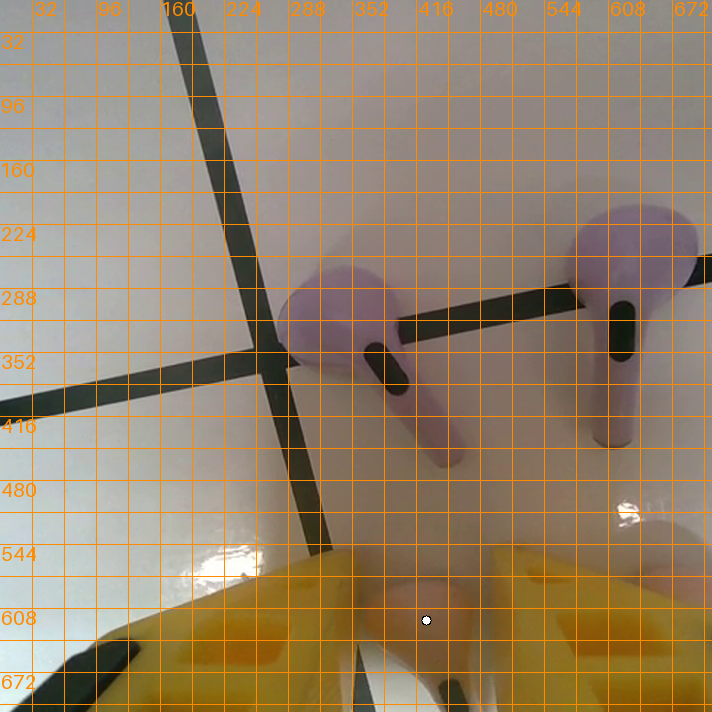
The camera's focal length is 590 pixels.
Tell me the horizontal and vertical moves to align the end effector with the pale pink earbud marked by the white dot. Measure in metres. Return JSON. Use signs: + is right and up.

{"right_m": 0.000, "up_m": -0.004}

